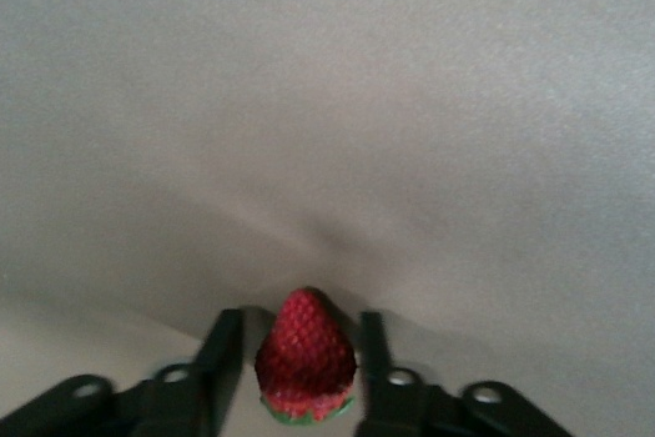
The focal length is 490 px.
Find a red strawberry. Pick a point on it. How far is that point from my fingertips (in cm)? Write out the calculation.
Where the fingertips would meet: at (300, 357), depth ≈ 16.4 cm
Red strawberry: at (306, 365), depth ≈ 13.7 cm
Forward = object depth − fingertip depth = 13.7 − 16.4 = -2.7 cm
Right of the fingertips ≈ 0.3 cm
Down from the fingertips ≈ -0.8 cm
Distance = √(forward² + right² + down²) = √((-2.7)² + 0.3² + (-0.8)²) = 2.8 cm
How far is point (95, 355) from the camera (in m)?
0.166
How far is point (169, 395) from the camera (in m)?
0.109
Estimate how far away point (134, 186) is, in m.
0.147
